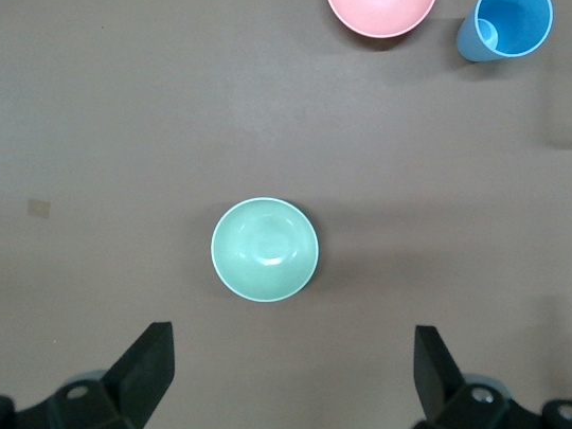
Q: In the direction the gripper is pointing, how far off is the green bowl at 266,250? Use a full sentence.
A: The approach-axis offset between the TCP and the green bowl at 266,250 is 39.5 cm.
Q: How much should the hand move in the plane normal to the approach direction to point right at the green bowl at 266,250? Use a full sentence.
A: Aligning the claw with the green bowl at 266,250 in the end effector's frame takes 6.6 cm to the left and 7.6 cm down.
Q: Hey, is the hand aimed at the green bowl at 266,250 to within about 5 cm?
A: No.
